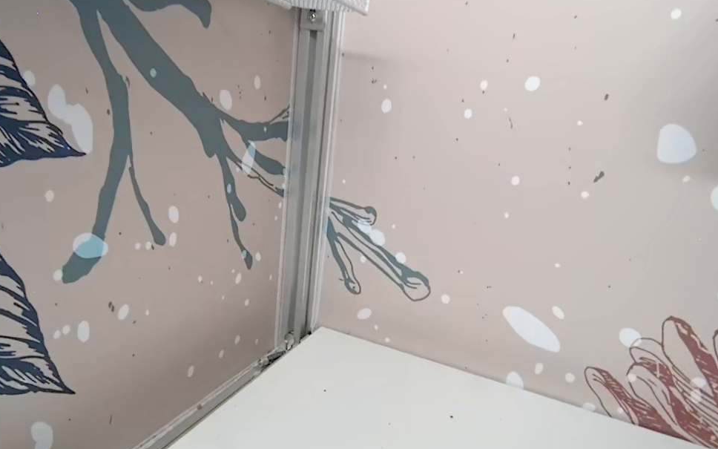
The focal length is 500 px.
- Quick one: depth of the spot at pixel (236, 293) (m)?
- About 0.531 m.
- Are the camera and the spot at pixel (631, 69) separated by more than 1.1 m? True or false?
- False
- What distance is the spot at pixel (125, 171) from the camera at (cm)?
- Somewhere near 36.8 cm.
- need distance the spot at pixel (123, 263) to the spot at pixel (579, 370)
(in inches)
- ~18.2 in
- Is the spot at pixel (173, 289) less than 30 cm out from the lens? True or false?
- False
